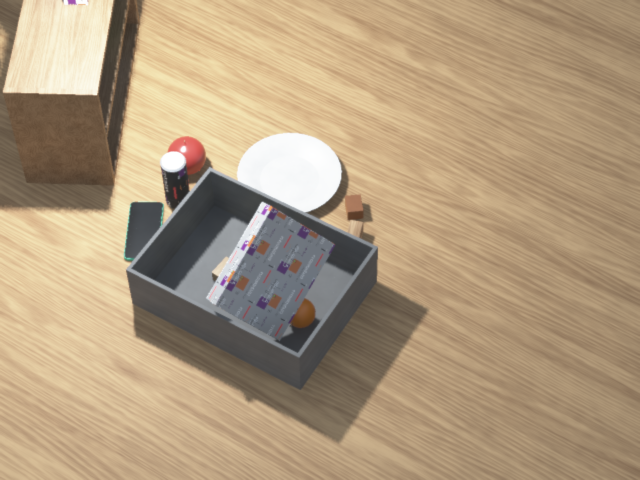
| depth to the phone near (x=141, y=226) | 10.8 ft |
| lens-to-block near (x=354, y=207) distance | 10.8 ft |
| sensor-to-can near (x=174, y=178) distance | 10.6 ft |
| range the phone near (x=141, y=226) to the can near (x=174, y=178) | 0.4 ft |
